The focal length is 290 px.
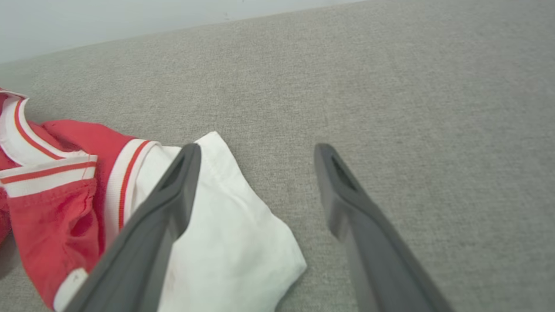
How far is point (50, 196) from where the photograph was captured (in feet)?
0.48

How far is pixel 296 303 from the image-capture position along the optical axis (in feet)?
0.48

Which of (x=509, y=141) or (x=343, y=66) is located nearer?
(x=509, y=141)

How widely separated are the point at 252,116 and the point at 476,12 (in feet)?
0.88

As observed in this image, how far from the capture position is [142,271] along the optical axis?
0.205 feet

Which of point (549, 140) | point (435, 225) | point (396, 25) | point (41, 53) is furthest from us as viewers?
point (41, 53)

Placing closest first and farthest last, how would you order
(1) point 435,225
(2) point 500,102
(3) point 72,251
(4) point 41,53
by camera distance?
(3) point 72,251, (1) point 435,225, (2) point 500,102, (4) point 41,53

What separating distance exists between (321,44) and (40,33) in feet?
1.99

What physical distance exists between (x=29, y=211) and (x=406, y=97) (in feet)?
0.84

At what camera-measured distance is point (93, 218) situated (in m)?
0.15

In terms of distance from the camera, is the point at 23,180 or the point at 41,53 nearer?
the point at 23,180

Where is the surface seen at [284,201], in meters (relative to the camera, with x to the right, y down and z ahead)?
(0.004, 0.028, 0.178)

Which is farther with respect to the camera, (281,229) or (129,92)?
(129,92)

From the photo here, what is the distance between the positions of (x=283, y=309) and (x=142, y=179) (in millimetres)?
107

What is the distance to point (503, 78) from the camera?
0.743 feet

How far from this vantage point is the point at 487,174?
0.581ft

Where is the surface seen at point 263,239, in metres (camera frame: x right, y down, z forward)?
(-0.008, 0.043, 0.152)

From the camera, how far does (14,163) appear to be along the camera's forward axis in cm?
17.3

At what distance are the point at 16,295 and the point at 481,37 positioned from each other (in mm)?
413

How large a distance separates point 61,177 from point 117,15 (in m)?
0.49

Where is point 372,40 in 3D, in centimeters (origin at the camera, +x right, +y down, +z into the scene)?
(9.3, -11.5, 28.2)

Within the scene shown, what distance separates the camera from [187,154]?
95 mm

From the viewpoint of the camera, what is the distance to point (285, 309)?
146 mm
